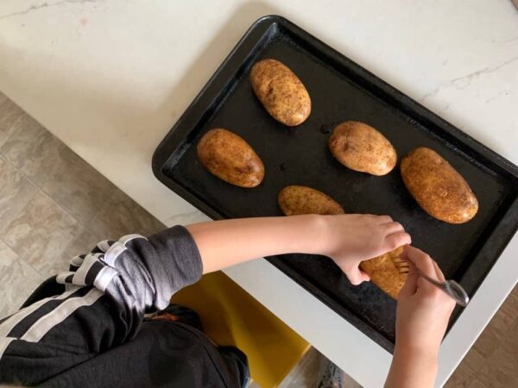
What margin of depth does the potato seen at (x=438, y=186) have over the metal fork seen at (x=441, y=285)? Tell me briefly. Approximately 0.187 m.
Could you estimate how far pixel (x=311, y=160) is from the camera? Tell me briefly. Pixel (x=311, y=160) sits about 1.167 m away.
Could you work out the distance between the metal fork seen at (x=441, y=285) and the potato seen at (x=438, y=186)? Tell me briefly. It's about 0.228 m.
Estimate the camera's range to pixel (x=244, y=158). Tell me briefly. Somewhere near 1.137 m.
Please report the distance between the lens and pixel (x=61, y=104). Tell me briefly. It's roughly 1.253 m from the lens.
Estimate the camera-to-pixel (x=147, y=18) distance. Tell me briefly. Its depth is about 1.265 m.
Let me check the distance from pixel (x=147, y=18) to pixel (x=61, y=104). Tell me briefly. Around 0.205 m, point to point.
